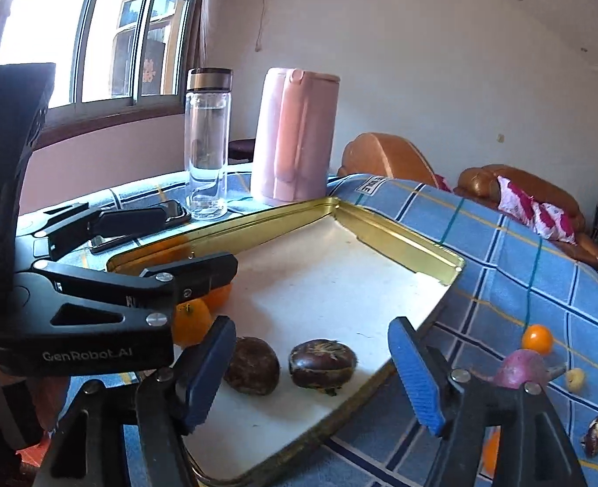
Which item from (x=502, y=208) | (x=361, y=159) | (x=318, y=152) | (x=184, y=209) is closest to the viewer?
(x=184, y=209)

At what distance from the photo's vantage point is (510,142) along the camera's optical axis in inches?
80.20

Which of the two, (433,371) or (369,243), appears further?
(369,243)

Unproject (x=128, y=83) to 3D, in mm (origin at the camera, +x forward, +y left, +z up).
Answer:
(1202, 1067, 991)

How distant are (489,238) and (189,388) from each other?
1.363 feet

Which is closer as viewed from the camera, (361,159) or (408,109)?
(361,159)

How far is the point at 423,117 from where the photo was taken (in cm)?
211.7

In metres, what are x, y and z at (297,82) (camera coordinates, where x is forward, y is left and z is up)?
(0.295, 0.003, 0.202)

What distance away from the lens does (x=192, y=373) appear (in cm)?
7.4

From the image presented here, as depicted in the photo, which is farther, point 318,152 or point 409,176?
point 409,176

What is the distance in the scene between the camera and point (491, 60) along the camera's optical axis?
66.30 inches

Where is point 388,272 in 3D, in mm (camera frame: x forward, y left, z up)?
(287, -99, -32)

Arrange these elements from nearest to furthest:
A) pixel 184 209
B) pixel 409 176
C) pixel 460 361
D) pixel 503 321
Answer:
pixel 460 361 < pixel 503 321 < pixel 184 209 < pixel 409 176

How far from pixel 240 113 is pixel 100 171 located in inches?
60.40

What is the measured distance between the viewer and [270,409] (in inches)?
5.53

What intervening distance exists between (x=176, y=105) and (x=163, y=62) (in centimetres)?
40.6

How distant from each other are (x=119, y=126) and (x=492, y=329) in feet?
5.388

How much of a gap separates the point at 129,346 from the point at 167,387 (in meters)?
0.019

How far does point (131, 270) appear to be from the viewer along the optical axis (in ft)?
0.649

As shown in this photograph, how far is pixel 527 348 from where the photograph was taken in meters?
0.178

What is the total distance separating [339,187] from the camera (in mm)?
500

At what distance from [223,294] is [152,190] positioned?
0.290 m

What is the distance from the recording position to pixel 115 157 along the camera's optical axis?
3.817 ft
